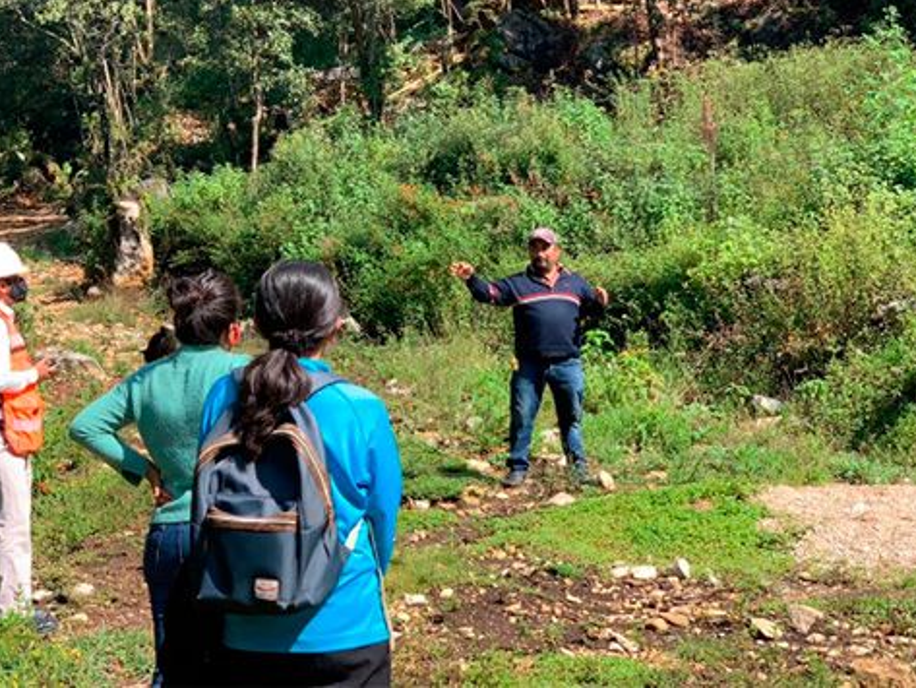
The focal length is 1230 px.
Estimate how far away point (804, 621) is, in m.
5.428
